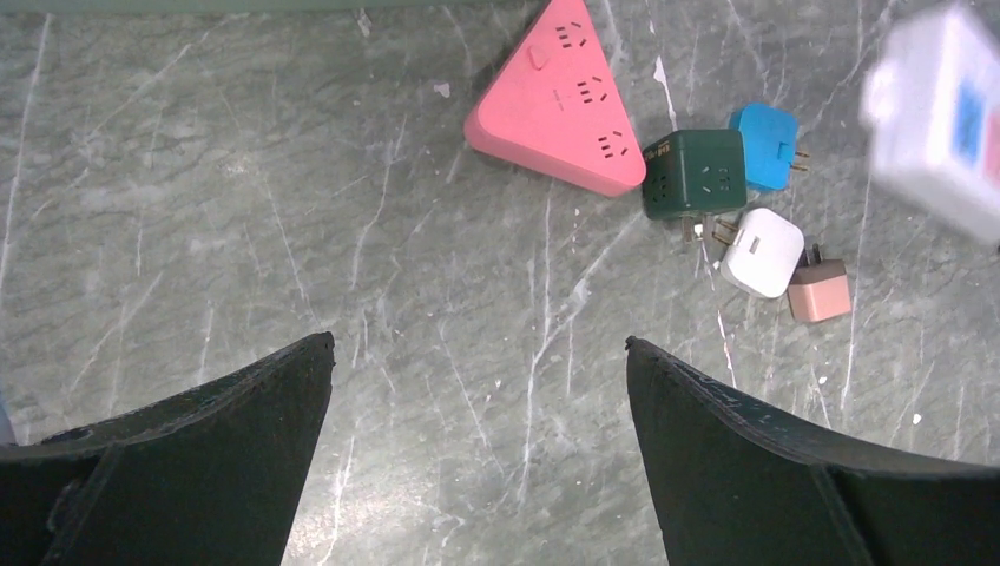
If the camera panned right, would the blue plug seen at (764, 146)'s distance from the centre of the view grow?
(1) no
(2) yes
(1) no
A horizontal line sweeps up the photo from the bottom edge. Which of the small pink plug seen at (818, 291) or the pink triangular socket block seen at (559, 100) does it touch first?
(1) the small pink plug
(2) the pink triangular socket block
(1) the small pink plug
If the picture were flipped upside down, would the small pink plug seen at (818, 291) be above the dark green adapter?
(1) yes
(2) no
(1) yes
If the frame were rotated by one half-turn, where would the pink triangular socket block seen at (559, 100) sit relative to the white plug seen at (761, 251), left or right?
(1) right
(2) left
(1) right
